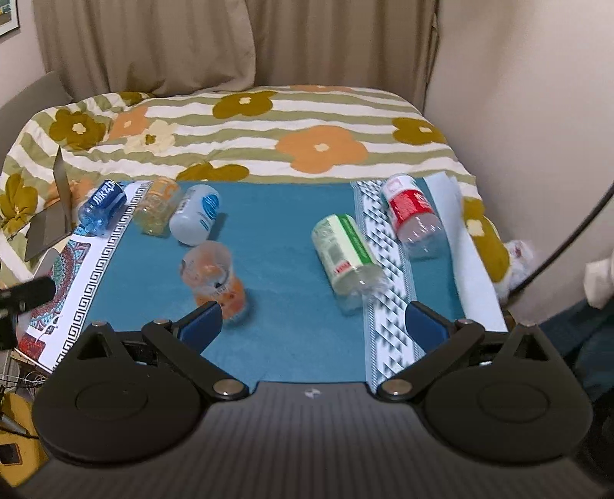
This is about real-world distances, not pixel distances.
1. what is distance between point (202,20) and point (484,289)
It comes to 147.5 centimetres.
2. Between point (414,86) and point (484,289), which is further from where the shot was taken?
Point (414,86), by depth.
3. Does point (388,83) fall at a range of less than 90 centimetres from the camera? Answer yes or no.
No
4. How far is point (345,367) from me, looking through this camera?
About 28.9 centimetres.
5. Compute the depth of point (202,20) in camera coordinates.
It's 99.1 centimetres away.
